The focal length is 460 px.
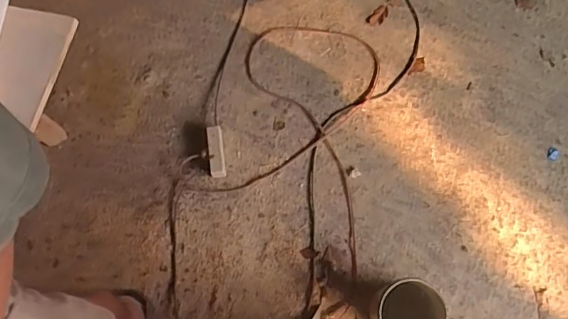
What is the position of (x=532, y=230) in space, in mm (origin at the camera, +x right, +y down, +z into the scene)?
(804, 231, 1428)

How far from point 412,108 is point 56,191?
119.4 centimetres

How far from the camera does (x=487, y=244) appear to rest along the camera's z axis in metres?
1.40

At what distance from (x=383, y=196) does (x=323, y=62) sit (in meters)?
0.54

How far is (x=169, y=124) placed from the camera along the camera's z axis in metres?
1.61

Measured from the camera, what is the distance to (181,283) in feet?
4.63

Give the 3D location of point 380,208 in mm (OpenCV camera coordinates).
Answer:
(313, 159, 1471)

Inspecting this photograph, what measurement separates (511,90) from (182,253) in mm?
1234

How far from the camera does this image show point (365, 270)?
1382mm

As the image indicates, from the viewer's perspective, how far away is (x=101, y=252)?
4.726 feet

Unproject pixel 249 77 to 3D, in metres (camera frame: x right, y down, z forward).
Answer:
(-0.120, -0.294, 1.687)

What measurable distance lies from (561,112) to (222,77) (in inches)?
46.84

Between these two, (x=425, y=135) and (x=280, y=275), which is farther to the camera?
(x=425, y=135)

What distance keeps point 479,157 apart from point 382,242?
1.477ft

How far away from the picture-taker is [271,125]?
1.58 m

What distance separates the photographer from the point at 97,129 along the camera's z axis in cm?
163.0

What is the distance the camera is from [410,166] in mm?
1502

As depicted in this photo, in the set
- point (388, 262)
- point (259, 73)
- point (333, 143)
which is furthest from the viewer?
point (259, 73)

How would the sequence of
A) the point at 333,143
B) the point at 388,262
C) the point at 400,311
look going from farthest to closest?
the point at 333,143 → the point at 388,262 → the point at 400,311

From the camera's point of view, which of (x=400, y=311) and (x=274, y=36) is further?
(x=274, y=36)

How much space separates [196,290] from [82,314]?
25.59 inches

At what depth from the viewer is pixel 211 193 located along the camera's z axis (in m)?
1.48

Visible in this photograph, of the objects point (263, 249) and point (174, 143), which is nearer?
point (263, 249)
